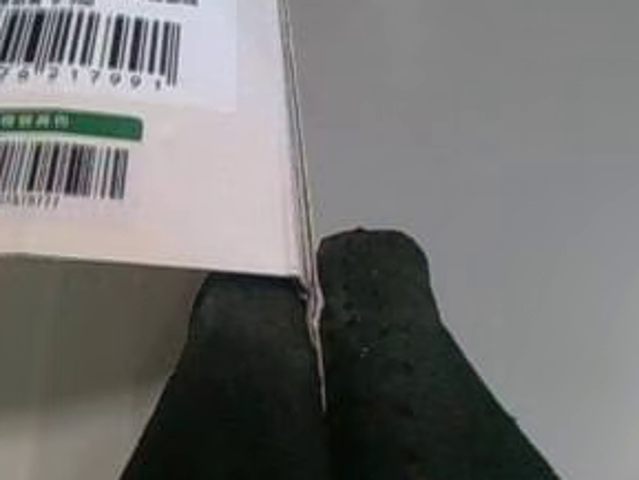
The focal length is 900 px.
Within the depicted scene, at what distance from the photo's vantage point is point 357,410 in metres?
0.073

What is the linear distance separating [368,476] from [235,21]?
3.08 inches

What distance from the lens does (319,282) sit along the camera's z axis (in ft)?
0.319

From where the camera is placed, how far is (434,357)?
7.7 cm

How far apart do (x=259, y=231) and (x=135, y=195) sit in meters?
0.015

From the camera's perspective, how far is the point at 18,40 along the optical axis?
0.113 metres

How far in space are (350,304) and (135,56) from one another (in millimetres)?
48

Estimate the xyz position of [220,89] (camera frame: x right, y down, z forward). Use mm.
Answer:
(-13, -19, 116)

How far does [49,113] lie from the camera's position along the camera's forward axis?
0.106 m

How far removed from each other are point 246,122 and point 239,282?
1.08 inches

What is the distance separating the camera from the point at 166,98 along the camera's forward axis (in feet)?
0.367

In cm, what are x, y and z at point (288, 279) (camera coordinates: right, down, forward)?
(-0.3, 0.4, 9.5)

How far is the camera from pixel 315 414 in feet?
0.240

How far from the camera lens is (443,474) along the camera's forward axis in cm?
6.5

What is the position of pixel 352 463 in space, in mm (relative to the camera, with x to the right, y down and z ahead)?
(2, 17, 69)

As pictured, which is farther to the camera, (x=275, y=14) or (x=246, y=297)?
(x=275, y=14)

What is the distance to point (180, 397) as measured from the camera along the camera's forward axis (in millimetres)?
73
